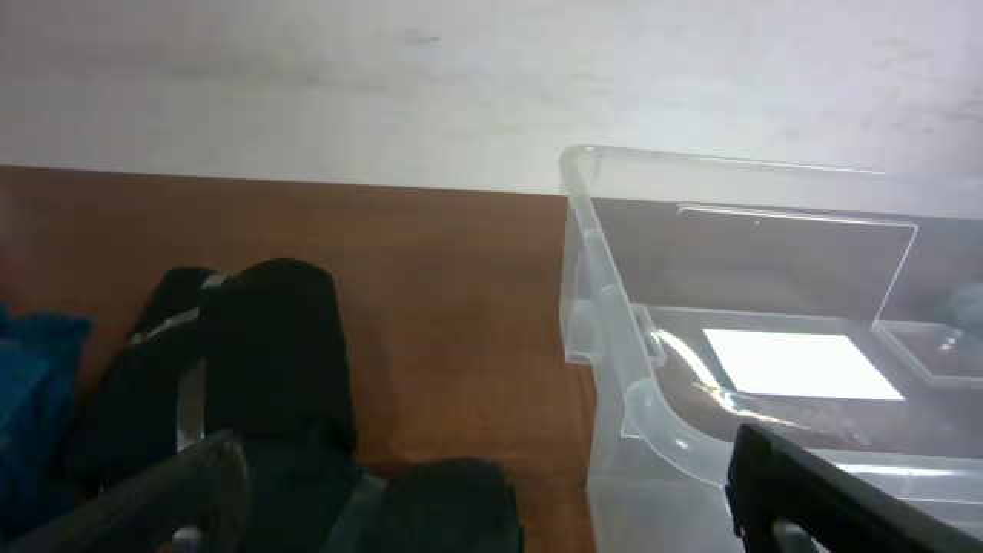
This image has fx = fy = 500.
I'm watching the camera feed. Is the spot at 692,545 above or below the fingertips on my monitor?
below
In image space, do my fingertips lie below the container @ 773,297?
yes
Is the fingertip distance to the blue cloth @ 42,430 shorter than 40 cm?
yes
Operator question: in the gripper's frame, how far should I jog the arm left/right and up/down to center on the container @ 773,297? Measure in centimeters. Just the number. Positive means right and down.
[+24.1, +13.1]
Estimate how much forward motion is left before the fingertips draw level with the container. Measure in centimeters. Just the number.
30.7
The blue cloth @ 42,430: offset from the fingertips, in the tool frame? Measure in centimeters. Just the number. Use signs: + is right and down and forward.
[-21.6, +9.8, +10.9]
